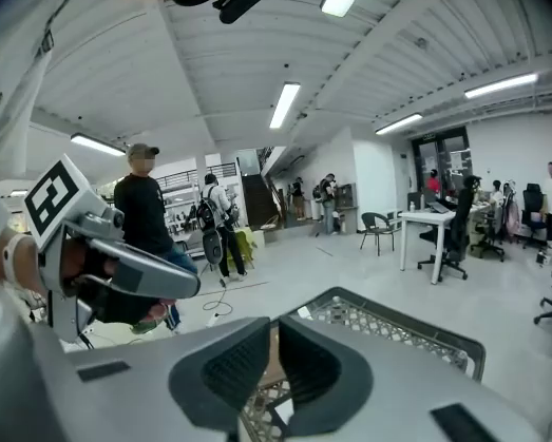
What is the depth value of the spot at 373,254?
a) 237 cm
b) 151 cm
c) 372 cm
=> a)
Quick one: depth of the spot at 291,298?
a) 165 cm
b) 56 cm
c) 96 cm
=> a)
Is the spot at 197,111 at less than 90 cm from the camera?
a) No
b) Yes
=> a)
For this image, is the spot at 311,293 less than 200 cm away from the camera?
a) Yes
b) No
=> a)
I'd like the distance from the camera to the spot at 367,141.
a) 201 cm
b) 65 cm
c) 115 cm
d) 351 cm
=> d)
